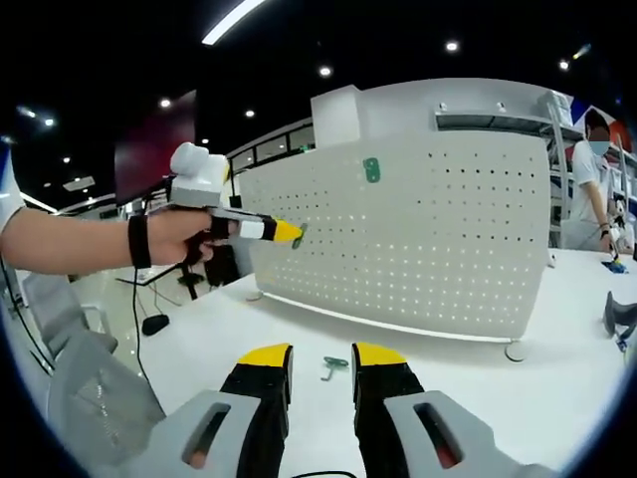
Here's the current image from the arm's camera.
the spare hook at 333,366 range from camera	31.9 centimeters
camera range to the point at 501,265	25.2 centimeters
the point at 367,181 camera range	35.4 centimeters
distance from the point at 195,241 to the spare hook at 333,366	29.2 centimeters
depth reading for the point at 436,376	25.1 centimeters
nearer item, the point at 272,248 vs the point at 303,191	the point at 303,191
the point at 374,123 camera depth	248.7 centimeters
